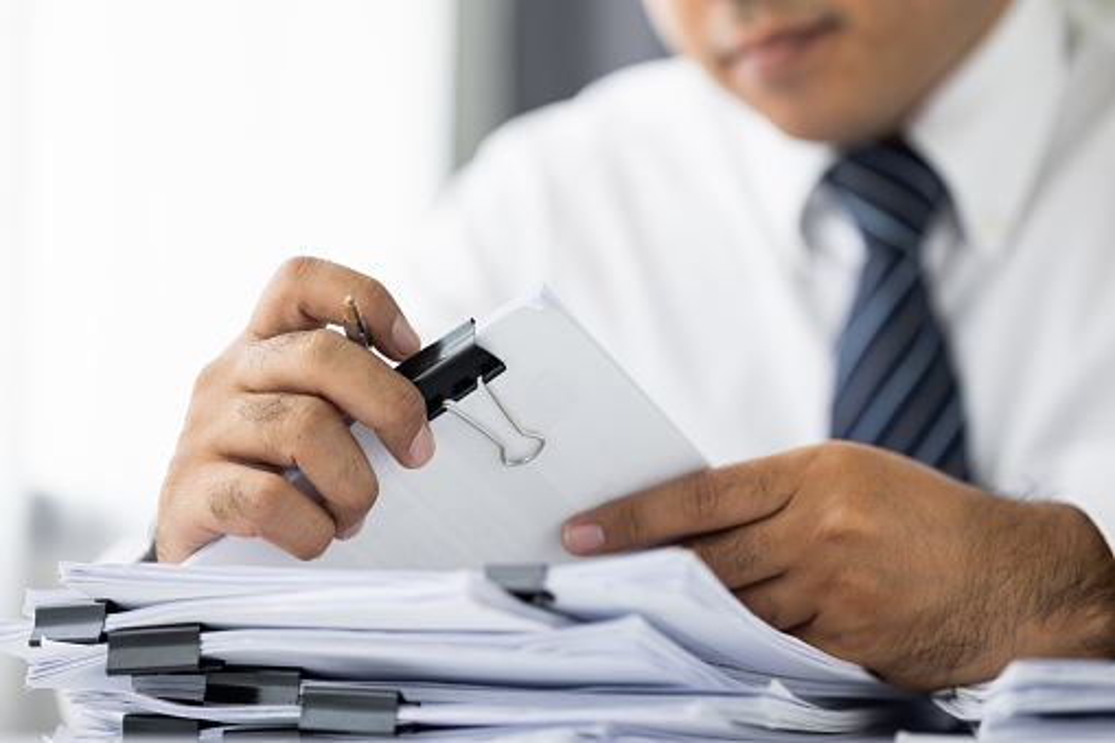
**Question:** Which of the tie knot @ (888, 193) and the document in hand @ (476, 467) is at the greater distance from the camera?
**Answer:** the tie knot

**Question:** What is the maximum extent of the black binder clip @ (461, 380)? Give it in cm. A rough figure will do. Say it as you would aloud.
**Answer:** five centimetres

**Question:** Which is nearest the camera out of the striped tie @ (897, 318) and the black binder clip @ (461, 380)?
**Answer:** the black binder clip

**Question:** Please give distance of the black binder clip @ (461, 380) from the document in hand @ (476, 467). Give it in cm. A rough figure will do. Say it as you would aloud.
**Answer:** four centimetres

**Question:** In the actual world, the tie knot @ (888, 193) is how far from the striped tie @ (897, 318)? Give it in cm. A rough figure will do. Say it as you would aloud.
**Answer:** nine centimetres

